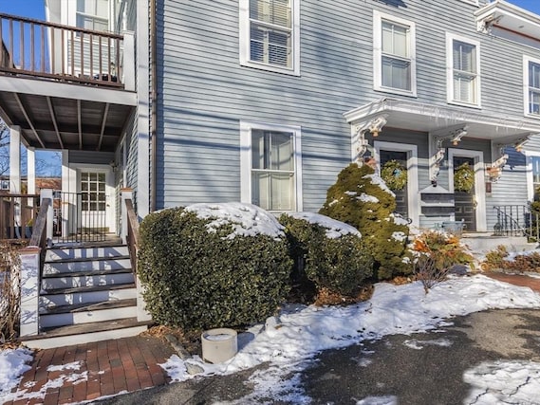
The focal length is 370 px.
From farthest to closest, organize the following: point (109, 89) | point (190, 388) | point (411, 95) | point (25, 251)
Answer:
point (411, 95) → point (109, 89) → point (25, 251) → point (190, 388)

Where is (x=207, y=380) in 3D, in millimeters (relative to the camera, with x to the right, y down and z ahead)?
(-555, 1579, 3226)

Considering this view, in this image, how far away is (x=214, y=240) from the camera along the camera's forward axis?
407 centimetres

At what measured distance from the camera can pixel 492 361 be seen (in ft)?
11.5

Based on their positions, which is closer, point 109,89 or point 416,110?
point 109,89

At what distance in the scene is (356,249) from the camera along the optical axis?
5355 millimetres

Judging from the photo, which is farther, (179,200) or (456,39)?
(456,39)

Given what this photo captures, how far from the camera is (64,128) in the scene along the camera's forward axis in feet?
26.1

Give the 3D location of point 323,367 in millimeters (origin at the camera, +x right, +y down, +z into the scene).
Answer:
(500, 1557, 3450)

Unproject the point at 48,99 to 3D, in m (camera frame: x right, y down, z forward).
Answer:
(-3.67, -1.72, 6.01)

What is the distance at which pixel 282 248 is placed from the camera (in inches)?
172

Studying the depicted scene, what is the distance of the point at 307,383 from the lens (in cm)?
314

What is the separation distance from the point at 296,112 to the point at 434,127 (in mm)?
3511

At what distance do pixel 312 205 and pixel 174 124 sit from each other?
3.17 metres

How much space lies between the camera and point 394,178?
8.57m

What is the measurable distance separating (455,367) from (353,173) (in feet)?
13.2

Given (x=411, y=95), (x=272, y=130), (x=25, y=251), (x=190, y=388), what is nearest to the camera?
(x=190, y=388)

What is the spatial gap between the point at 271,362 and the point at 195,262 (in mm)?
1318

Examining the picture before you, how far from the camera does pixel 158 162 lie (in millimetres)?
6185

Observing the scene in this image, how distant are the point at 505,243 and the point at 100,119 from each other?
9.75m

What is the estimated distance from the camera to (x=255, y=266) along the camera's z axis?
4155mm

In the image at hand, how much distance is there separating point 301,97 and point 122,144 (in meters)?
4.13

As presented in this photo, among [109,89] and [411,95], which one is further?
[411,95]
